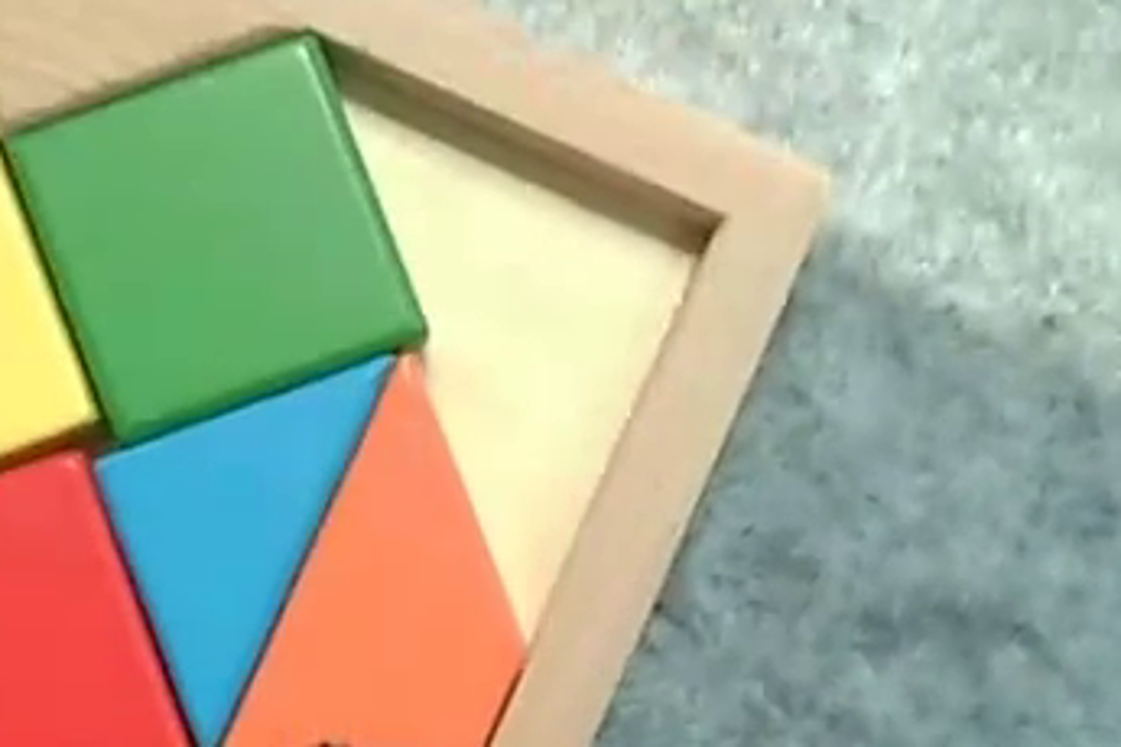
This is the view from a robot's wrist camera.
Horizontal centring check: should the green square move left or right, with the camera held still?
right
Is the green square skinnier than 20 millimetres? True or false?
false
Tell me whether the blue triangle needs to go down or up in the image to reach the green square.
up
